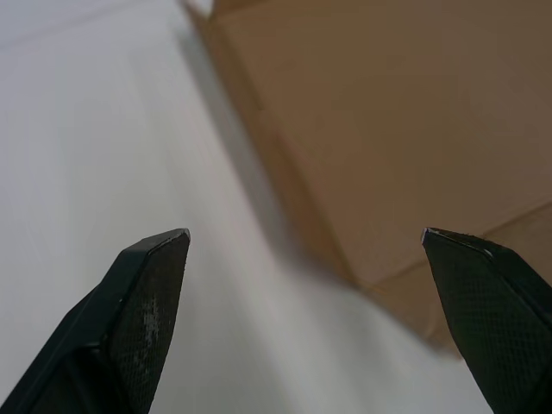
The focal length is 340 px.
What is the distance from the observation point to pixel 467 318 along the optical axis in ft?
0.256

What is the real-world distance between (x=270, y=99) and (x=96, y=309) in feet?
0.621

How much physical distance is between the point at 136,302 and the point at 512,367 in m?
0.072

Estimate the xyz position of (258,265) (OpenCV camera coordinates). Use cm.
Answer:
(-1.0, 3.0, 17.6)

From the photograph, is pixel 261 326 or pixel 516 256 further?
pixel 261 326

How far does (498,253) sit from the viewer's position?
0.073 metres

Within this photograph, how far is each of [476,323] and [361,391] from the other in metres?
0.096

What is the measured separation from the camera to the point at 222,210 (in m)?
0.191

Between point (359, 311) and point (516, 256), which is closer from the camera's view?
point (516, 256)

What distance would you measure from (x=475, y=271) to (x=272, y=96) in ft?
0.592

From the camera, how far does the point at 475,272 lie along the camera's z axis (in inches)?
2.96

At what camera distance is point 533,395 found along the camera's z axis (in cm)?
6.1

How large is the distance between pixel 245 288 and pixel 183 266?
0.263 feet

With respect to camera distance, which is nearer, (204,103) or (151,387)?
(151,387)

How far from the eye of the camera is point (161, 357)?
76mm

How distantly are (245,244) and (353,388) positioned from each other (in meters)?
0.086

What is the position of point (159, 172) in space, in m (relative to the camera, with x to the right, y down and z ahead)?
(-0.069, -0.021, 0.201)

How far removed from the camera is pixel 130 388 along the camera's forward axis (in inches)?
2.41

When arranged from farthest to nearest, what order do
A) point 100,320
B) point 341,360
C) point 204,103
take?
1. point 204,103
2. point 341,360
3. point 100,320

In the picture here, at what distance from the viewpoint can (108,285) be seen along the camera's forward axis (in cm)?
6.5

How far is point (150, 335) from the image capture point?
6.9cm

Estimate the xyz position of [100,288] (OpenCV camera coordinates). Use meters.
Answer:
(-0.034, 0.016, 0.064)

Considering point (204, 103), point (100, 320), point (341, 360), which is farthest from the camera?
point (204, 103)
